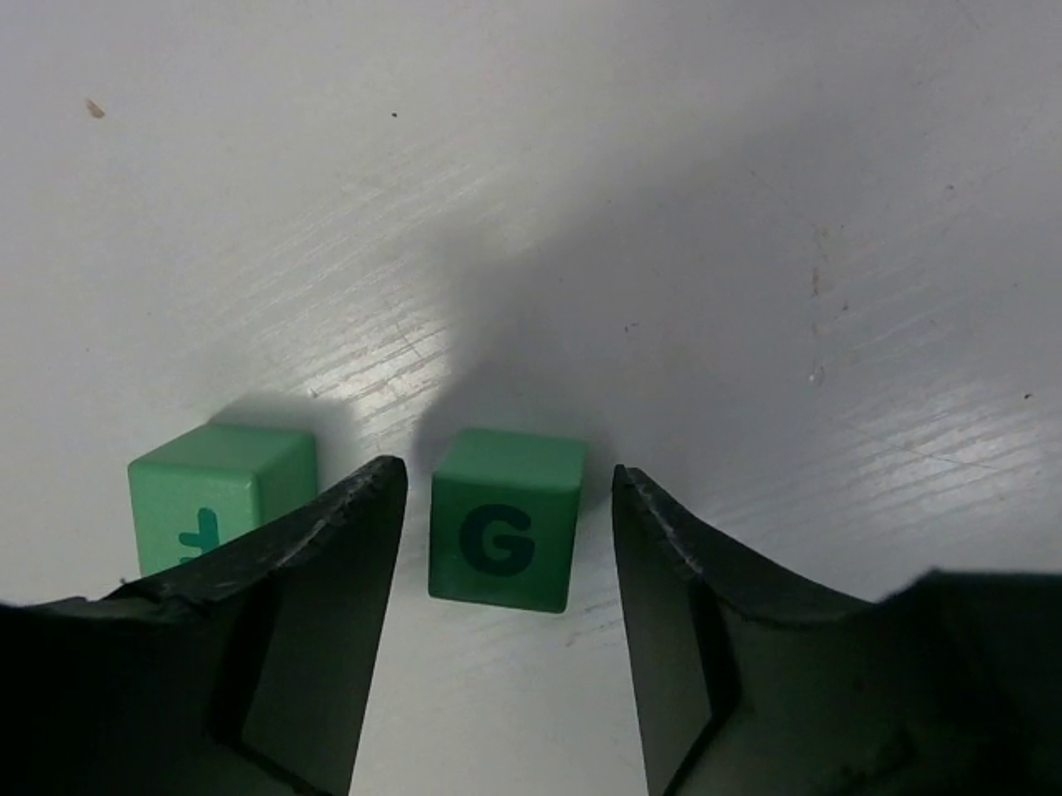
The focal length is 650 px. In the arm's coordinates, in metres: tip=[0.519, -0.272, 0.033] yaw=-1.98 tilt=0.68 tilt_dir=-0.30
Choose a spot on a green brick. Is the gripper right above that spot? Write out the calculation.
Green brick: at (216, 481)
Where the gripper would land: (504, 476)
Offset right in the picture ≈ -0.058 m
Offset up in the picture ≈ 0.003 m
Picture right, in the arm's axes = (cos(yaw), sin(yaw)) = (cos(-1.98), sin(-1.98)) = (-0.398, -0.917)
Picture up, in the arm's axes = (-sin(yaw), cos(yaw)) = (0.917, -0.398)
Move = offset right × picture right + offset up × picture up = -0.058 × (-0.398, -0.917) + 0.003 × (0.917, -0.398) = (0.026, 0.052) m
Goal = tip + move = (0.519, -0.272) + (0.026, 0.052) = (0.545, -0.220) m
Distance to move = √(0.026² + 0.052²) = 0.058 m
Lined up (within 0.02 m)? 0.058 ≥ 0.02, so no
